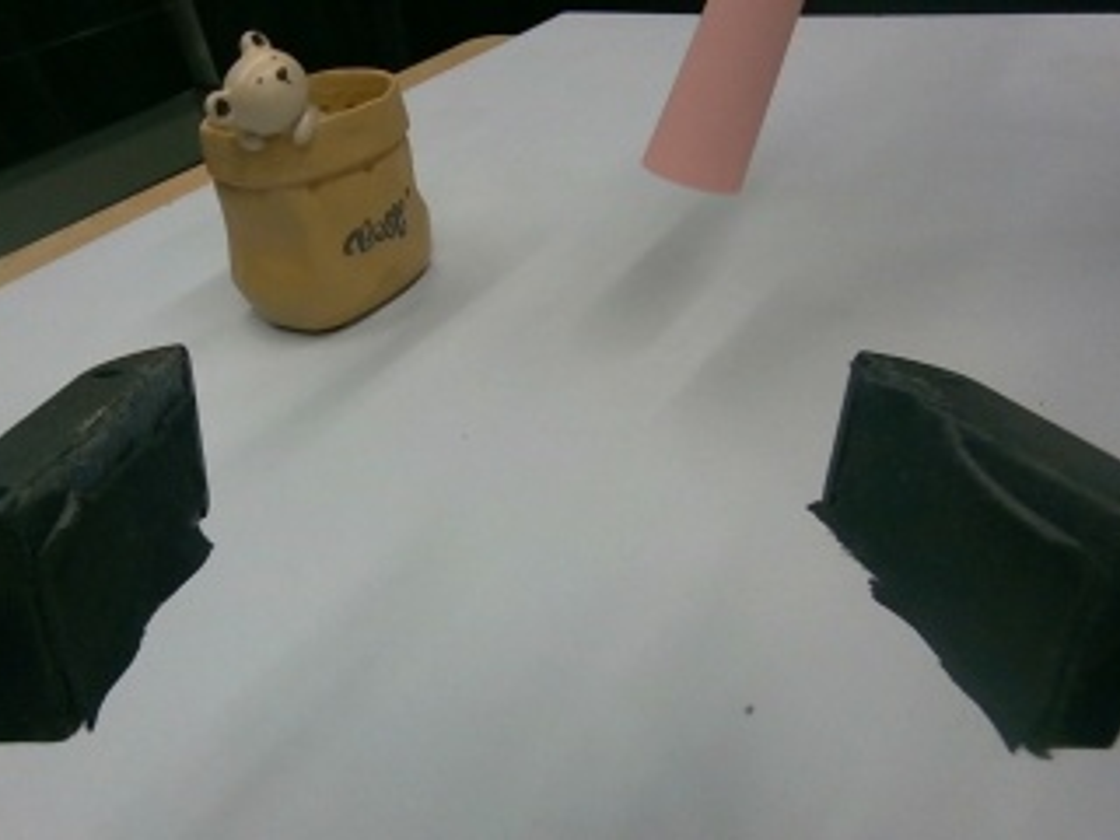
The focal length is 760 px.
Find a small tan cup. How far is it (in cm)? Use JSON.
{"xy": [320, 201], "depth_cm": 27.0}
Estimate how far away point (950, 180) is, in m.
0.324
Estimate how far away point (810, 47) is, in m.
0.482
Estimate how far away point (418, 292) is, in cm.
31.7
